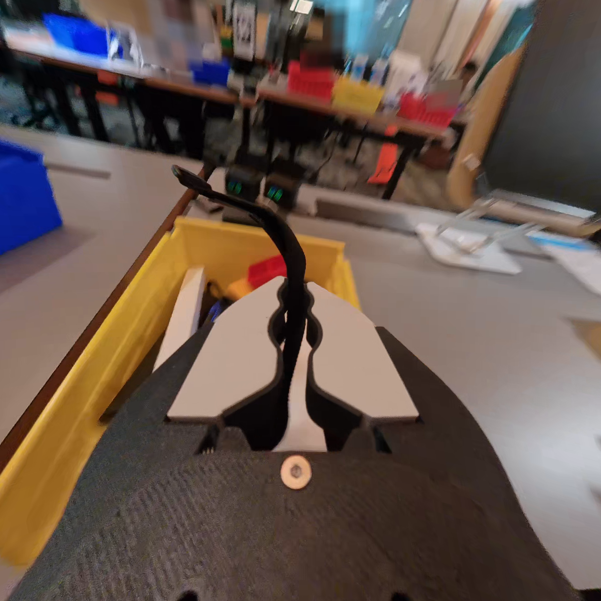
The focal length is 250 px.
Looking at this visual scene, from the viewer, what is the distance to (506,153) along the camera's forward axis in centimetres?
43.0

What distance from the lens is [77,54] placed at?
1365 mm

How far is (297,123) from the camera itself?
167.9cm

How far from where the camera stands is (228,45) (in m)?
2.092

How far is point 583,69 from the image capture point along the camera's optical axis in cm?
40.5

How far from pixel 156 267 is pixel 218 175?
48.5 centimetres

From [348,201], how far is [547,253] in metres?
0.583

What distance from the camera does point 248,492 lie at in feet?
0.155

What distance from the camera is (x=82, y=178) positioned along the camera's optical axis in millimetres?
504

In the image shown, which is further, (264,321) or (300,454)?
(264,321)

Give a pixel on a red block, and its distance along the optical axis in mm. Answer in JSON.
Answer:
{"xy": [268, 269], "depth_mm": 327}

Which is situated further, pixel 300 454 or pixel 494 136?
pixel 494 136

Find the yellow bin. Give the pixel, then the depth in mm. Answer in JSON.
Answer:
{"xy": [107, 344], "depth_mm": 192}

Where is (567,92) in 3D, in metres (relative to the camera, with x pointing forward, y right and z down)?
(0.409, 0.432, -0.338)

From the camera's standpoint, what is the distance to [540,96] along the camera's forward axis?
0.407m

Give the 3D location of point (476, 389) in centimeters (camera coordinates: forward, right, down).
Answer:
(34.5, 24.1, 12.1)

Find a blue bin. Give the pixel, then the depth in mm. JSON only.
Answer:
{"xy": [19, 198], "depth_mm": 327}

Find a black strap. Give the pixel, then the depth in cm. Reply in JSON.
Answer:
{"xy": [288, 240], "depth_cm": 12.2}

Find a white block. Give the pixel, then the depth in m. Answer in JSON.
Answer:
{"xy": [187, 312], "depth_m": 0.262}

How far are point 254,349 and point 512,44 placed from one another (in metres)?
7.510

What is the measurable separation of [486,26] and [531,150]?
23.030ft

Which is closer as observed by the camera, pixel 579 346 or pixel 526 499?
pixel 526 499
